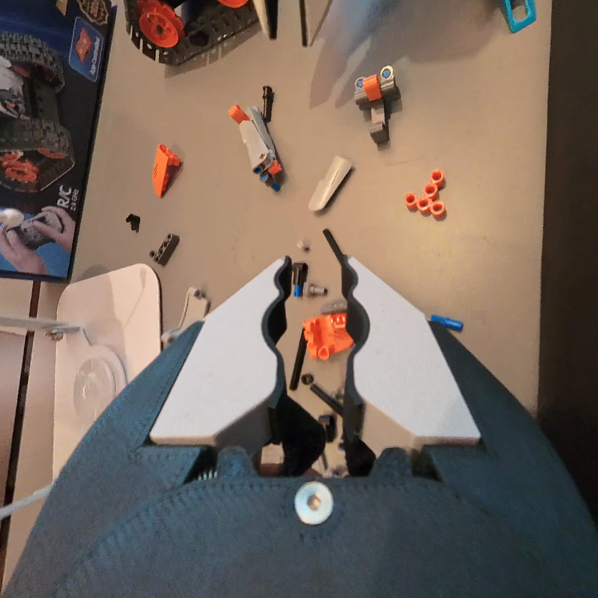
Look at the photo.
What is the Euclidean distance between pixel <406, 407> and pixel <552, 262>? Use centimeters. 11.9 centimeters or so.
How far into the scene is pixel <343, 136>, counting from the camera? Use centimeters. It's about 20.2 centimeters away.
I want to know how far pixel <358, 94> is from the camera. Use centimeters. Pixel <358, 94> sits about 18.0 centimeters away.
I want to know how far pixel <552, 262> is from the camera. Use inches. Looks like 5.2 inches.
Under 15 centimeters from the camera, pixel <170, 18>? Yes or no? no
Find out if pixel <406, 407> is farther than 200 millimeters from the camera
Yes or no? no
